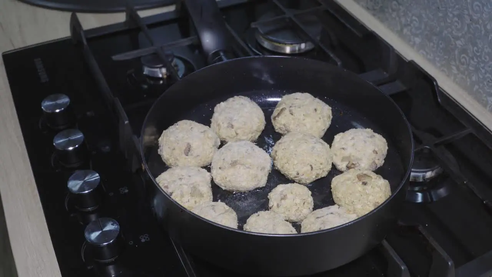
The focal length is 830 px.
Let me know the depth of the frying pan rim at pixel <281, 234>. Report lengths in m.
0.733
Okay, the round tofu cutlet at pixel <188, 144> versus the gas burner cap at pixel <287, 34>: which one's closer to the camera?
round tofu cutlet
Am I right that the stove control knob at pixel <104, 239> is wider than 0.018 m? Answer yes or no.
yes
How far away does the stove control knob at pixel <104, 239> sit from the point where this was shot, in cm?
80.0
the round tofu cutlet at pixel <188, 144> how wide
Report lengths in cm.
6.5
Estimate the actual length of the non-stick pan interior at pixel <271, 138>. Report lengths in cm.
27.4
